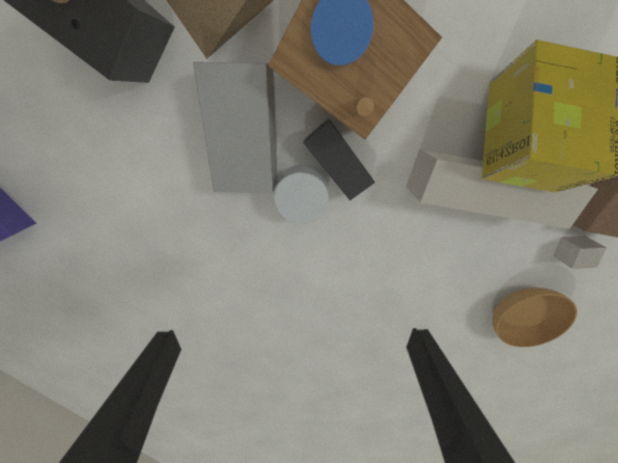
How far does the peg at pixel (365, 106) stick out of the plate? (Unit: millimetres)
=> 20 mm
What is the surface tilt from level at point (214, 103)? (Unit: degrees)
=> 0 deg
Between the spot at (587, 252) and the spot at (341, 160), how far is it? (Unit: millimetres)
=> 252 mm
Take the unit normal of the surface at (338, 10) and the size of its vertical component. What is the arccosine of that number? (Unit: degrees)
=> 0 deg
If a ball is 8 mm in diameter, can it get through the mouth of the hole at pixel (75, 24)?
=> No
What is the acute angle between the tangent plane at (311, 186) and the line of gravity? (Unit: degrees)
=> 90 deg
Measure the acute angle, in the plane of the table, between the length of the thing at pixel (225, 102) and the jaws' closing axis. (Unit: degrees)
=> 89 deg
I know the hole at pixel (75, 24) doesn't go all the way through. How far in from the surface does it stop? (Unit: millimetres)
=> 4 mm
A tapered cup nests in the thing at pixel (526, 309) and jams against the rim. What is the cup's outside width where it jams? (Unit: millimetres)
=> 78 mm
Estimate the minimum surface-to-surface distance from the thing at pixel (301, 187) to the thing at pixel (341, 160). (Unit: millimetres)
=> 7 mm
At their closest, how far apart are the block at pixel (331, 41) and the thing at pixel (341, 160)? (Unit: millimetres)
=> 5 mm
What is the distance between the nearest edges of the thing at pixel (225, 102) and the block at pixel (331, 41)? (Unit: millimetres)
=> 5 mm
